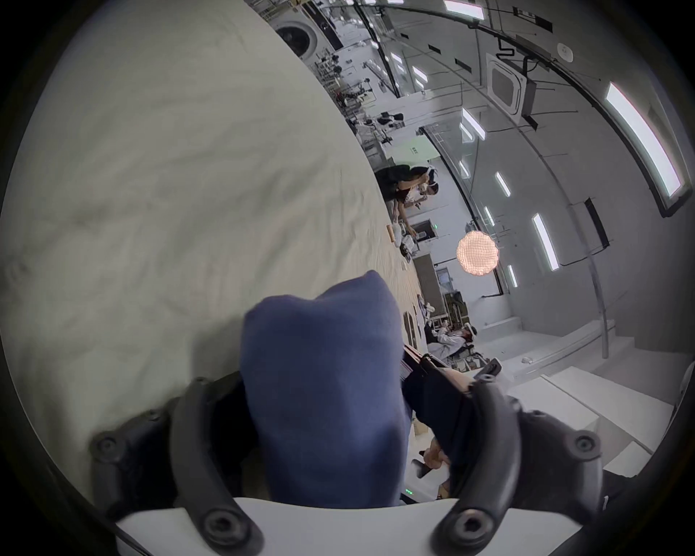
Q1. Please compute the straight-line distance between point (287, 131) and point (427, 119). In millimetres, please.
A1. Just about 7968 millimetres.

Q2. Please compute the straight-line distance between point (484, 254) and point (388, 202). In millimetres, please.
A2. Just about 2338 millimetres.

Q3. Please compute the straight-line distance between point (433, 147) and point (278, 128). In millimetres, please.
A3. Just about 5970 millimetres.

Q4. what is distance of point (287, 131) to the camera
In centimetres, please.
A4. It's about 20.7 centimetres away.

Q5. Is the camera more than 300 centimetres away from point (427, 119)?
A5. Yes.

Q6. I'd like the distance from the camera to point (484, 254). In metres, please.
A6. 3.198 metres, roughly.

